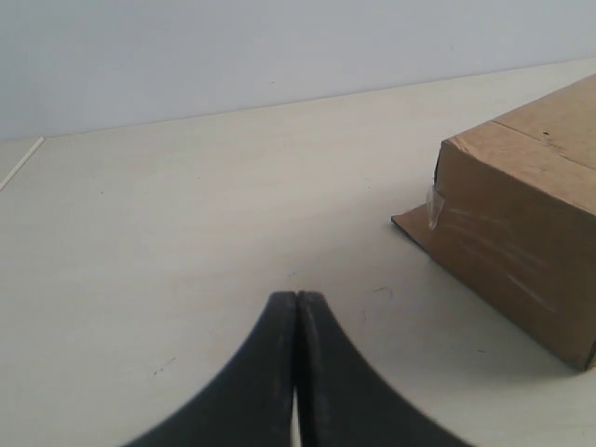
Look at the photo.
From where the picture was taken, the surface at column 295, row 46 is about 588 millimeters away.
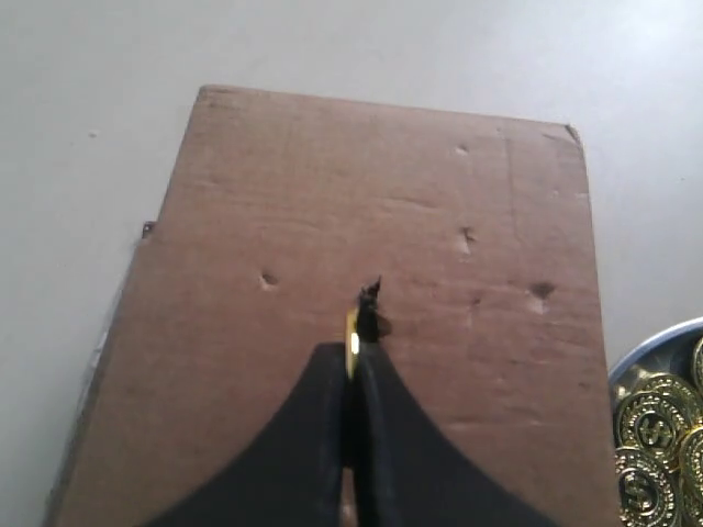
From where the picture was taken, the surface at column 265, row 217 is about 166 millimeters away.
